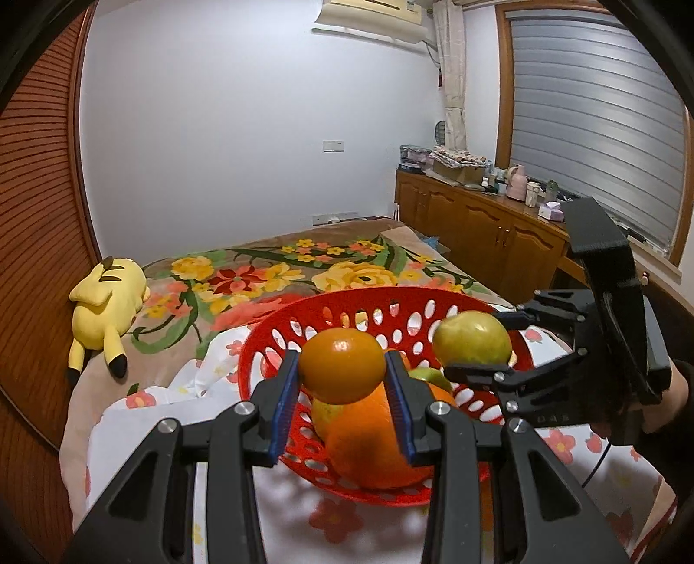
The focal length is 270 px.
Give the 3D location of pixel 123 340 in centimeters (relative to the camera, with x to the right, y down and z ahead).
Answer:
(-66.0, 15.7, 57.8)

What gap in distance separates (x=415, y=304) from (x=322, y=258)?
35.28 inches

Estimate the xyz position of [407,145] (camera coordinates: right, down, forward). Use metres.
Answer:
(0.554, -1.258, 2.062)

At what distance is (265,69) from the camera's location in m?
1.321

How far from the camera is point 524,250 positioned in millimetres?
1224

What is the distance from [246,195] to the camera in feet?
5.855

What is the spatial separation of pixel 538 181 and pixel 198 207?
2.441 metres

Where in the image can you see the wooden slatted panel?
(38, 217)

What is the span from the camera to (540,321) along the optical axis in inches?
7.07

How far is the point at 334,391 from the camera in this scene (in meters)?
0.101

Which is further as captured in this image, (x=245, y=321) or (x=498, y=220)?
(x=498, y=220)

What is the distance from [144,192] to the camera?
1414mm

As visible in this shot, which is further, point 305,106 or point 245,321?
point 305,106

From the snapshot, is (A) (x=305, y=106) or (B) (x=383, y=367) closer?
(B) (x=383, y=367)

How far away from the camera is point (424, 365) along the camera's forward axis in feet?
0.971

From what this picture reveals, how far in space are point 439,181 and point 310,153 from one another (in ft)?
3.201

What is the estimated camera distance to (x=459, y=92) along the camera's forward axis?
1538 mm

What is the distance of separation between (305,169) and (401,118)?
952mm
